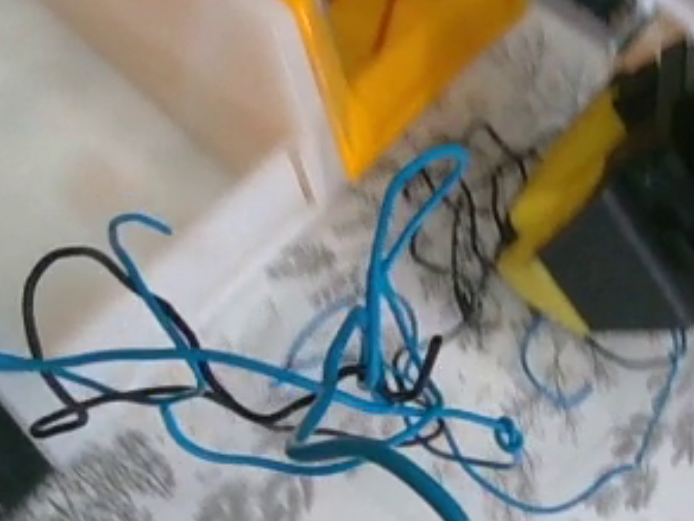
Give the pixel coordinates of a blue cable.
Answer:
(374, 331)

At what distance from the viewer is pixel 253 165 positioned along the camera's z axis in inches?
12.12

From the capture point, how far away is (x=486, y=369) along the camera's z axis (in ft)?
1.067

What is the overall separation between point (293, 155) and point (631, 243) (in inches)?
4.10

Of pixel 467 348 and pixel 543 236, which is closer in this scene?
pixel 543 236

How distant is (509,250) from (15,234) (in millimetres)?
157

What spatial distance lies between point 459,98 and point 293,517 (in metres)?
0.174

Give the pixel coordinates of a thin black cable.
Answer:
(98, 398)

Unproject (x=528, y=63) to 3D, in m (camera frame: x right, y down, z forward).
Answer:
(0.077, -0.083, 0.384)

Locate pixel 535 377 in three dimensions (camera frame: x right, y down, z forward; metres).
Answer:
(0.069, 0.042, 0.329)

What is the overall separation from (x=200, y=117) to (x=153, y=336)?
3.36 inches

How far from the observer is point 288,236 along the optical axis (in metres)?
0.288

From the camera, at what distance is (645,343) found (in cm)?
34.9

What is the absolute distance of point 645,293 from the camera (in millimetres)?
278

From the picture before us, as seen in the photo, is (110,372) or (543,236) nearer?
(110,372)

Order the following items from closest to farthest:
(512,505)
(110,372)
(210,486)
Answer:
(110,372) → (210,486) → (512,505)

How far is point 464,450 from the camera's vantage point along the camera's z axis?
0.311m

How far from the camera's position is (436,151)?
13.50 inches

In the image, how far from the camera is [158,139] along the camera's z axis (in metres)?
0.319
